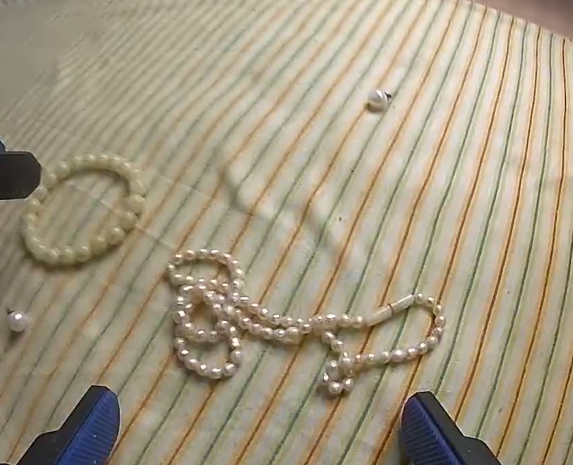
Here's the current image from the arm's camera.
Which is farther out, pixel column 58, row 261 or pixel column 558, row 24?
Pixel column 558, row 24 is further.
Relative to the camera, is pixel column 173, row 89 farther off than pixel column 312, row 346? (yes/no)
yes
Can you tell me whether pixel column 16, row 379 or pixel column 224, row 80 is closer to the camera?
Closer: pixel column 16, row 379
